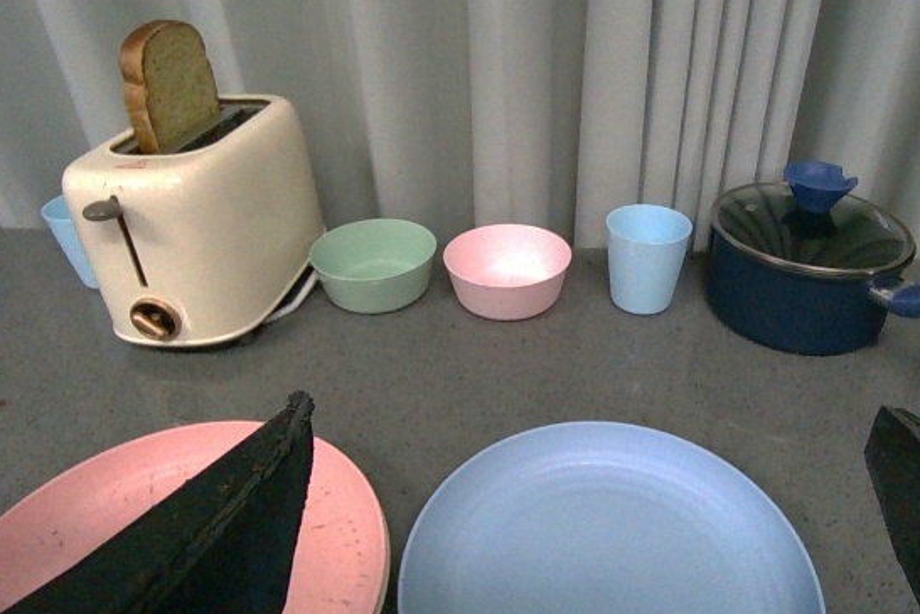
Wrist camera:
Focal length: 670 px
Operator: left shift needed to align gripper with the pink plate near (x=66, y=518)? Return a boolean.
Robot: True
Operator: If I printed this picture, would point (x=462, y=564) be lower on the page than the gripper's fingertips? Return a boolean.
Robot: True.
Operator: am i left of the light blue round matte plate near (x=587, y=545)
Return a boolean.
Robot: True
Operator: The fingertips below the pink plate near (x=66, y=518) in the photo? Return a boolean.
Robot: False.
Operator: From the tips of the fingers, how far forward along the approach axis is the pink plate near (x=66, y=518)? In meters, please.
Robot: 0.190 m.
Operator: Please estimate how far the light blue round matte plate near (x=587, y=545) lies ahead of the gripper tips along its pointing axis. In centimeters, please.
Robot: That'd be 19.0 cm.
